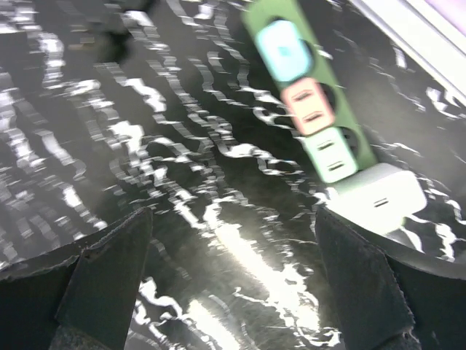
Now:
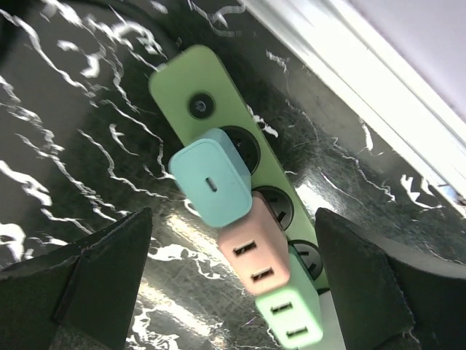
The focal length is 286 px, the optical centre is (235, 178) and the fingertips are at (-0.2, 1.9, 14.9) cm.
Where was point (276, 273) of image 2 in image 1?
[322, 116]
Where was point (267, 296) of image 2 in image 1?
[314, 136]
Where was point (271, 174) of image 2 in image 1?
[325, 78]
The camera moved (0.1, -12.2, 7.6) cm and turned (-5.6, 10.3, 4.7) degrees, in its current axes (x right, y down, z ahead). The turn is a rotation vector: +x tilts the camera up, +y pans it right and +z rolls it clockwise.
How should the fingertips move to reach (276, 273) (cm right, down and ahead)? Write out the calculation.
In image 1: (322, 116)
Lens distortion: small
With the camera's turn undone = (322, 116) rotated by (5.6, -10.3, -4.7) degrees = (263, 84)
Disparity in y = 84 − 273 = -189 px
Pixels from centre = 84 − 178 = -94 px
Depth = (focal length × move down − pixels from centre × move ahead) / disparity = (286 × (-12.2) − (-94) × 7.6) / (-189) = (-3489.2 − (-714.4)) / (-189) = -2774.8 / (-189) = 14.7 cm
Right of the camera = (x − centre x) × depth / focal length = (276 − 235) × 14.7 / 286 = 2.1 cm
Down from the camera = (y − centre y) × depth / focal length = (273 − 178) × 14.7 / 286 = 4.9 cm
Offset = (right, down, depth) − fingertips = (2.1, 4.9, 14.7) − (-0.2, 1.9, 14.9) = (2.3, 3.0, -0.2) cm
Between the fingers? maybe
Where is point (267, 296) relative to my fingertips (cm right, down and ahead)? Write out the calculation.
In image 1: (314, 136)
Lens distortion: small
With the camera's turn undone = (314, 136) rotated by (5.6, -10.3, -4.7) degrees = (257, 104)
Disparity in y = 104 − 296 = -192 px
Pixels from centre = 104 − 178 = -74 px
Depth = (focal length × move down − pixels from centre × move ahead) / disparity = (286 × (-12.2) − (-74) × 7.6) / (-192) = (-3489.2 − (-562.4)) / (-192) = -2926.8 / (-192) = 15.2 cm
Right of the camera = (x − centre x) × depth / focal length = (267 − 235) × 15.2 / 286 = 1.7 cm
Down from the camera = (y − centre y) × depth / focal length = (296 − 178) × 15.2 / 286 = 6.3 cm
Offset = (right, down, depth) − fingertips = (1.7, 6.3, 15.2) − (-0.2, 1.9, 14.9) = (1.9, 4.4, 0.3) cm
Between the fingers? no
